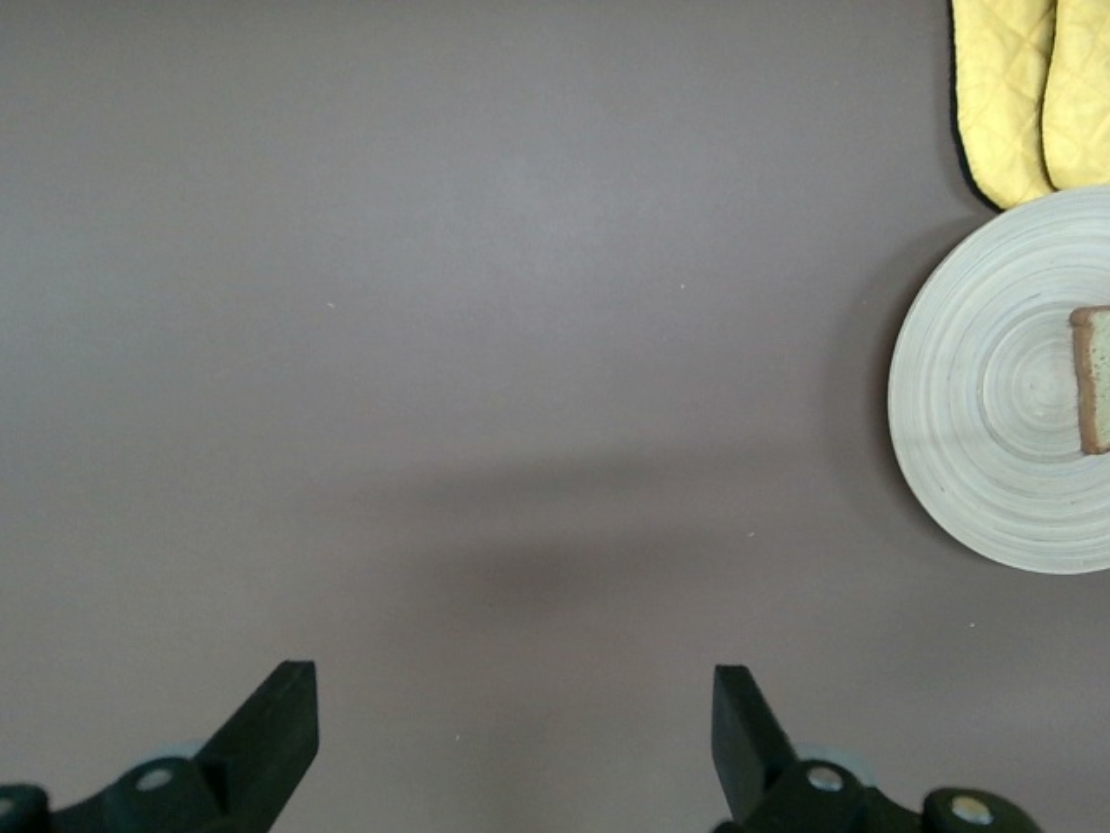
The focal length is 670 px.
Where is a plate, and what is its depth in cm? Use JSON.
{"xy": [984, 391], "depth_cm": 52.6}
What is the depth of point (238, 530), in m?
0.563
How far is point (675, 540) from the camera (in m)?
0.562
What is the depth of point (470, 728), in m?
0.588
